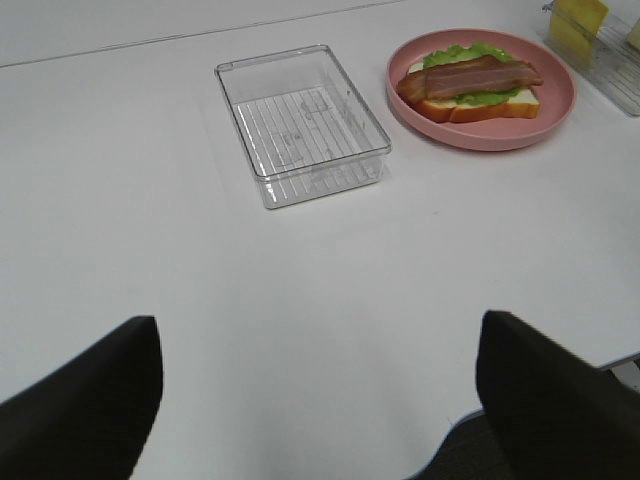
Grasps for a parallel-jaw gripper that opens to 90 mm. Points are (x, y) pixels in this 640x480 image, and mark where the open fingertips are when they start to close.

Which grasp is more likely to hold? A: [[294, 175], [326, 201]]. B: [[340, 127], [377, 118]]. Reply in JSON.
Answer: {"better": "B", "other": "off_balance"}

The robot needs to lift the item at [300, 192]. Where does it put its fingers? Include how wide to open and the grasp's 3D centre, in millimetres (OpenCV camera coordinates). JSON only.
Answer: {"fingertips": [[323, 105], [362, 89]], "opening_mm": 53, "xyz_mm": [28, -135, 552]}

